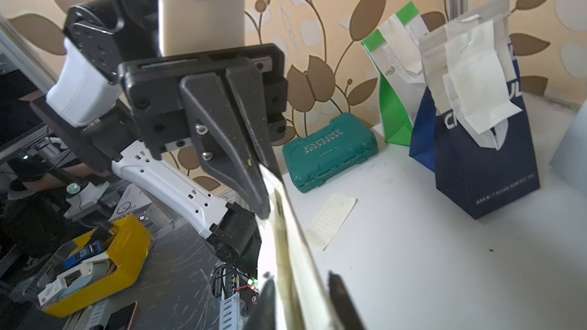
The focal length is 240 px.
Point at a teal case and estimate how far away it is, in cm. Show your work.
Location: (317, 156)
Edges: (289, 172), (368, 129)
Span in pixels = √((368 - 289)² + (172 - 129)²) = 90 px
Real span ≈ 23.7 cm
Depth = focal length · real span / span in pixels = 240 · 23.7 / 90 = 63.2 cm
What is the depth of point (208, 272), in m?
0.570
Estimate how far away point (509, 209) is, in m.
0.405
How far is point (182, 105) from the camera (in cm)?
14.8
